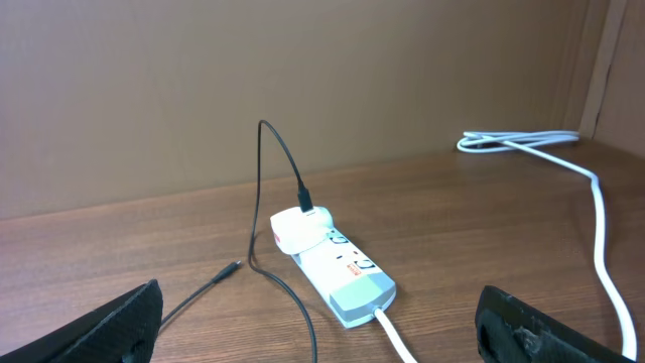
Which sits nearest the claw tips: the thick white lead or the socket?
the socket

